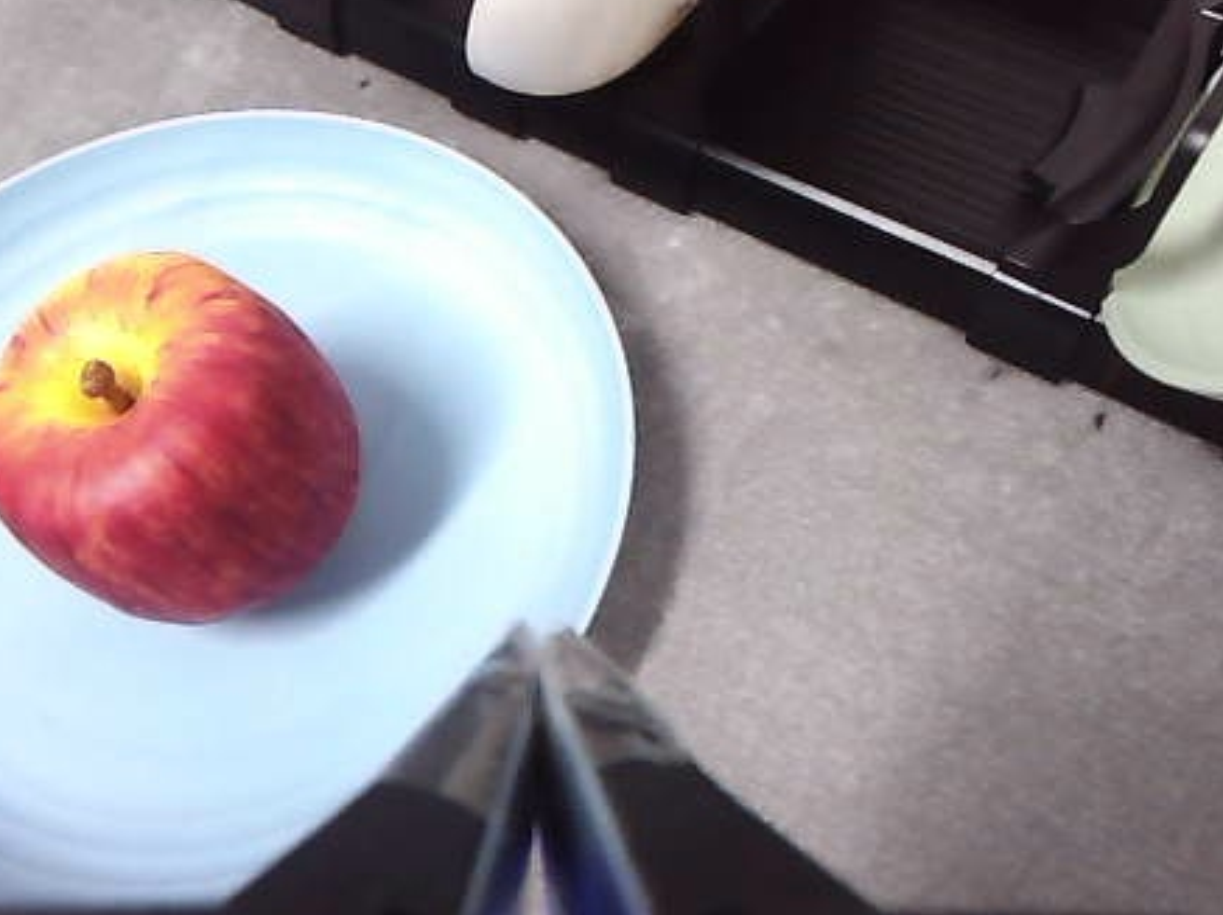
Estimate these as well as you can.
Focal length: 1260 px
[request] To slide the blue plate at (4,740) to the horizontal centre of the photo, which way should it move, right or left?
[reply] right
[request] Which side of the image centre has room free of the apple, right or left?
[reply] right
